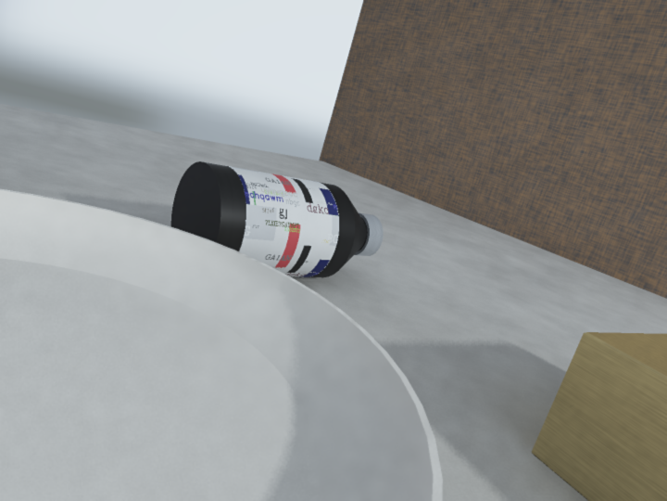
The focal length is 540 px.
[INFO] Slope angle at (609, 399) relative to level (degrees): 90
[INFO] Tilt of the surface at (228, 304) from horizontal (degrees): 29
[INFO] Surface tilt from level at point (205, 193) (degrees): 90
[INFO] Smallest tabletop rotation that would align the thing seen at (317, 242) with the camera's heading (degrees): 49
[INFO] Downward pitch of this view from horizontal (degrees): 14
